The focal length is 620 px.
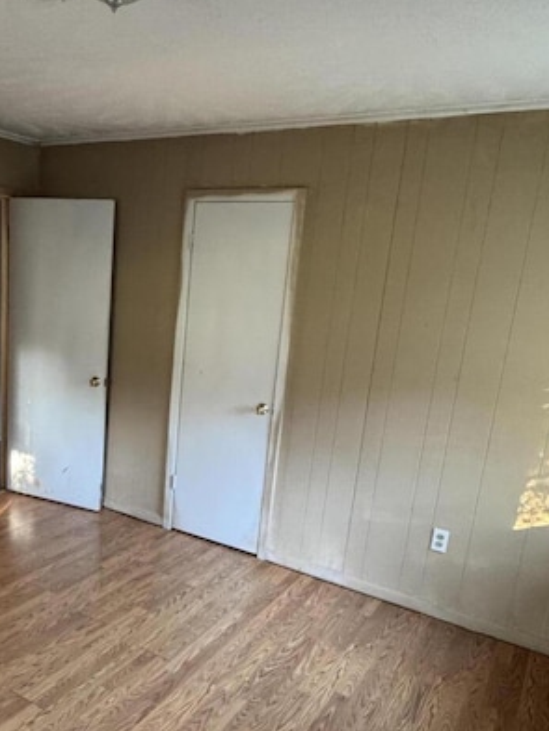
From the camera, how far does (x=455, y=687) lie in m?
2.62

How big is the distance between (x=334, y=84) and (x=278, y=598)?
7.75 ft

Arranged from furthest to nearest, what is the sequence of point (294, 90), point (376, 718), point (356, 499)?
1. point (356, 499)
2. point (294, 90)
3. point (376, 718)

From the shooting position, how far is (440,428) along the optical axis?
314 cm

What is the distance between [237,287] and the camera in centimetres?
356

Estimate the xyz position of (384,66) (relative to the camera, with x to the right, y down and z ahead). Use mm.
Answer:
(360, -1065, 2490)

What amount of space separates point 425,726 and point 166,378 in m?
2.31

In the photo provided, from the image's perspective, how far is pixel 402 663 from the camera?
8.99 feet

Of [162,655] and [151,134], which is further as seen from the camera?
[151,134]

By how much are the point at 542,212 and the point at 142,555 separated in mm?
2564

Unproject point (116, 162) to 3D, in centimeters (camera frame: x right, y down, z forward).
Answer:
(-101, -124, 388)

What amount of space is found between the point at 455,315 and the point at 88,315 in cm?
215

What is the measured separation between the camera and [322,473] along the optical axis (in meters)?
3.41

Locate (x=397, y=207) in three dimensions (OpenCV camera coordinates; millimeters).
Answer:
(533, -719, 3178)

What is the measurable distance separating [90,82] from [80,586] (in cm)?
236

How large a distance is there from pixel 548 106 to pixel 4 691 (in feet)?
10.4

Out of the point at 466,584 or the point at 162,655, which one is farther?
the point at 466,584

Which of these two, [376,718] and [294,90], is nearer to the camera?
[376,718]

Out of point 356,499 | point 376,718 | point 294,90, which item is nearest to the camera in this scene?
point 376,718

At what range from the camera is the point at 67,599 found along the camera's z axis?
111 inches

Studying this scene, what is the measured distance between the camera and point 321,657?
2.69 m

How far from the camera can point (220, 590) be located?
314 centimetres

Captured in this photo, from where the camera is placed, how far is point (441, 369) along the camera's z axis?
3121 mm
